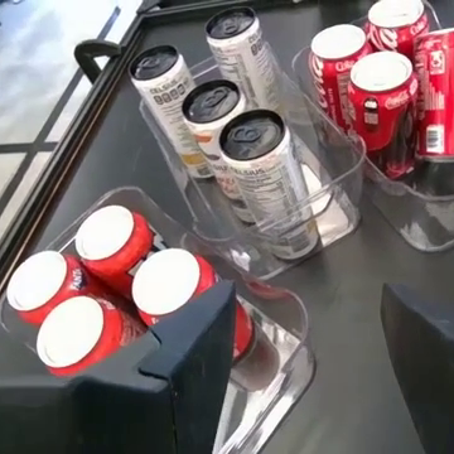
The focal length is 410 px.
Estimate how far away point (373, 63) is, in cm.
37.8
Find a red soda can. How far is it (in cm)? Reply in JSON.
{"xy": [341, 46], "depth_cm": 40.4}
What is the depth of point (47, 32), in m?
2.956
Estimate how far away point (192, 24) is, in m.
0.757
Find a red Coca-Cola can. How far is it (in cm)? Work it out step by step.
Pixel: (384, 87)
Edges: (355, 113), (416, 115)
Span in the image = √((416 - 355)² + (115 - 113)²) = 61 px
Actual span ≈ 5.5 cm
Depth = focal length × actual span / span in the image = 410 × 5.5 / 61 = 37.0 cm
